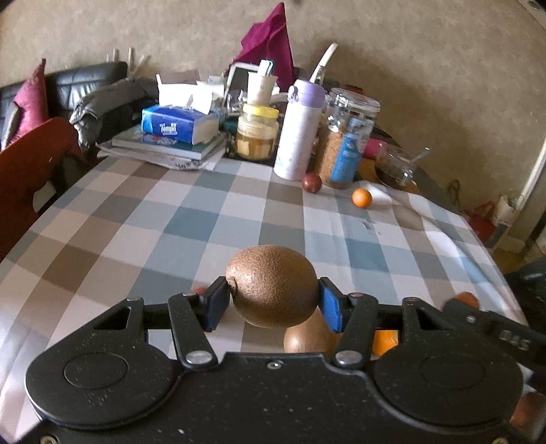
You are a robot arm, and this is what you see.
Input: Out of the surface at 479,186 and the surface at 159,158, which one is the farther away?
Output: The surface at 479,186.
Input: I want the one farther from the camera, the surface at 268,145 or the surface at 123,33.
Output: The surface at 123,33.
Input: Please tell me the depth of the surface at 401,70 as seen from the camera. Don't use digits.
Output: One hundred twenty-two centimetres.
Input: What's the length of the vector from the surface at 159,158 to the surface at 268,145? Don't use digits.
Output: Twenty-two centimetres.
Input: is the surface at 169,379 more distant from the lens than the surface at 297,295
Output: Nope.
